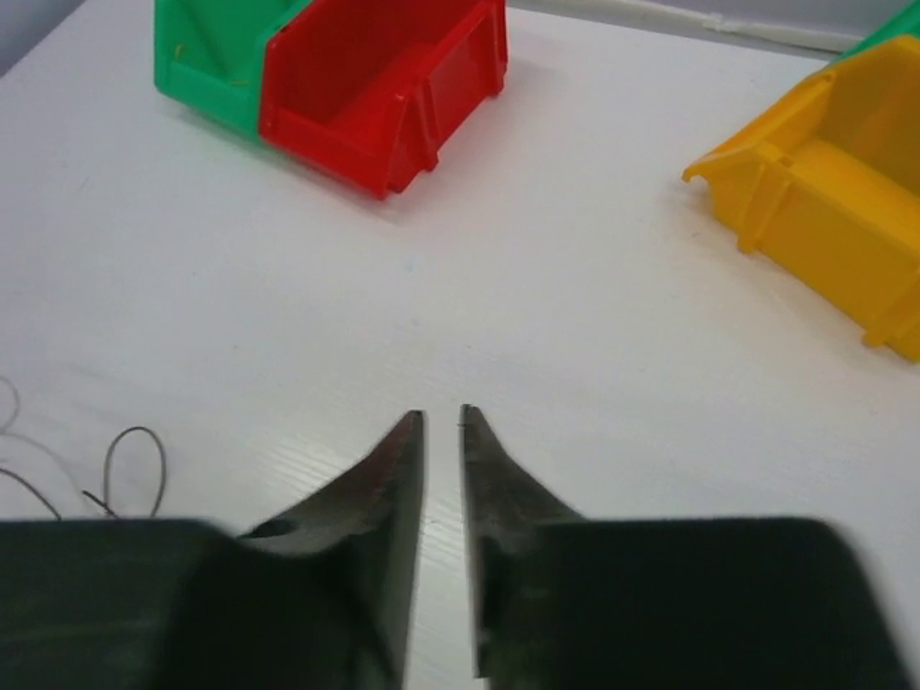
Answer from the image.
Q: Fingertips to the red bin at (371, 79), what's the distance? [centimetres] Reply in plain English.
A: The red bin at (371, 79) is 40.3 cm away.
Q: Work out how far left or right the yellow bin at (815, 186) is from the claw. [centimetres] Reply in plain English.
A: From here, 18.5 cm to the right.
Q: how far forward along the gripper's axis is the yellow bin at (815, 186) relative to the finger tips
[centimetres] Reply in plain English.
A: Around 16.4 cm to go.
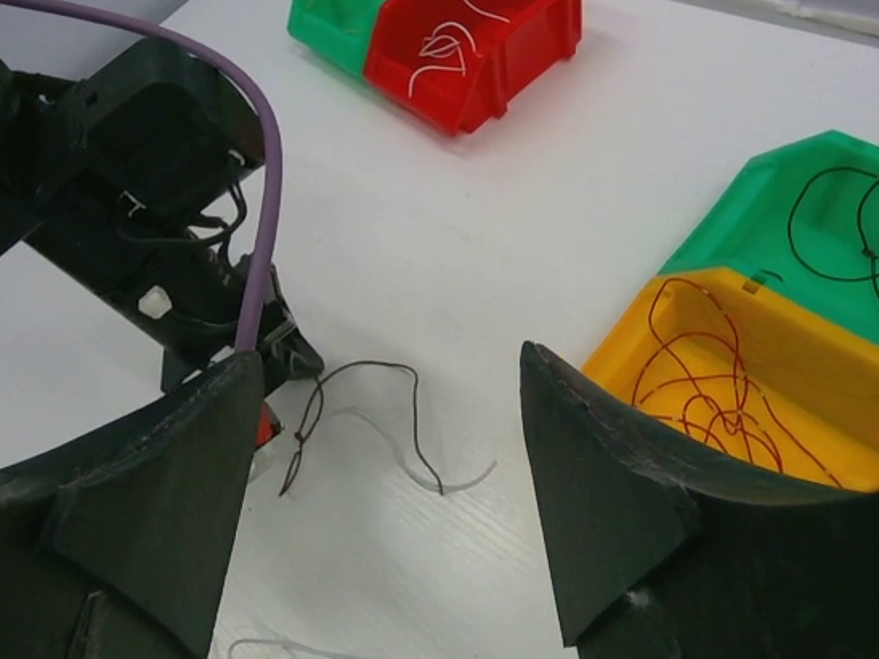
Q: Fingertips to the yellow bin at (721, 358), what's the distance? [centimetres] Reply in plain English.
A: The yellow bin at (721, 358) is 29.7 cm away.
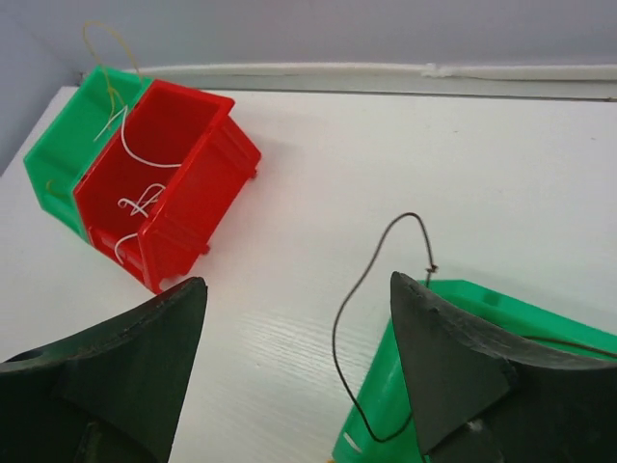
Q: Fingertips to the green plastic bin at (65, 151), what's the distance? [centimetres] Reply in plain English.
A: The green plastic bin at (65, 151) is 42.7 cm away.
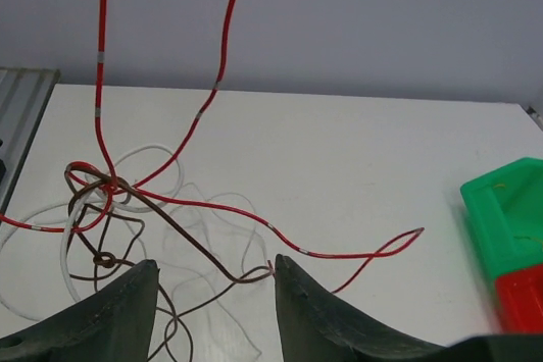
Q: Fingertips to the green plastic bin at (509, 201), what's the distance? [centimetres] Reply in plain English.
A: The green plastic bin at (509, 201) is 42.9 cm away.
